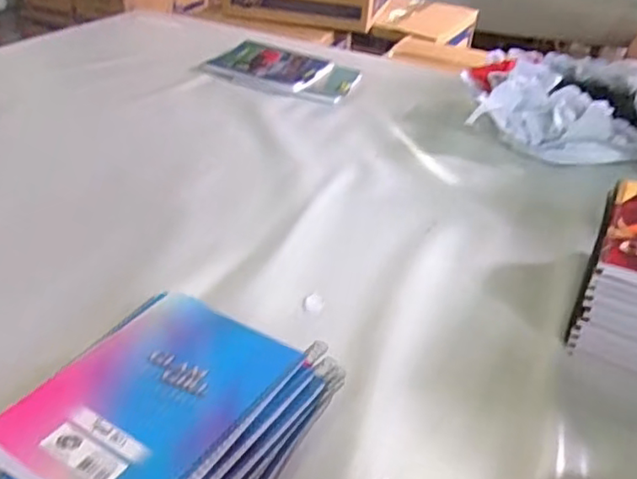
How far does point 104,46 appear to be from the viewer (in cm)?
132.3

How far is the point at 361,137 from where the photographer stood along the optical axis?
1.06 meters

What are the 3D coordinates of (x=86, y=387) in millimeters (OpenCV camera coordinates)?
(-180, 115, 483)

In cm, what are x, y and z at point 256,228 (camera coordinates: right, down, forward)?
(-8.1, -1.5, 81.7)

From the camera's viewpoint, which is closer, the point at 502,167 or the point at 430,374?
the point at 430,374

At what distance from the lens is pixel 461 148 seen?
106.0 cm

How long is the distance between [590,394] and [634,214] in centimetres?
20.1

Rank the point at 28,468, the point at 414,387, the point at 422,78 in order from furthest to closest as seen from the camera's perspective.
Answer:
the point at 422,78 → the point at 414,387 → the point at 28,468

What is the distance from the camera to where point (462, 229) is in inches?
33.16

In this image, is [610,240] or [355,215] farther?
[355,215]

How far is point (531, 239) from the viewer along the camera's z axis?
819 millimetres

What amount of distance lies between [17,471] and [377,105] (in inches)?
36.76

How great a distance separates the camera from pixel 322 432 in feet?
1.80

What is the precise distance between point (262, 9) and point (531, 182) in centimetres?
111.3

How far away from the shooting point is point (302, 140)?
40.78 inches

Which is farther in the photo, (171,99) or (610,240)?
(171,99)

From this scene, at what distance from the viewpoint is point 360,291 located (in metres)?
0.72

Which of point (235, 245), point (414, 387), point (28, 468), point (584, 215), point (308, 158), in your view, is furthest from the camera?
point (308, 158)

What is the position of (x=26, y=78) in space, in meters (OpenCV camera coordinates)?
(-0.593, -0.328, 1.262)

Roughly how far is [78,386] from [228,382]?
0.12 metres

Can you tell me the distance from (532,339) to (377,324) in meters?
0.16

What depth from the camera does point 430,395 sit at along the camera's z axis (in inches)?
23.59

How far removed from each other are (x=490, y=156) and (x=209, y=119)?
0.49 m
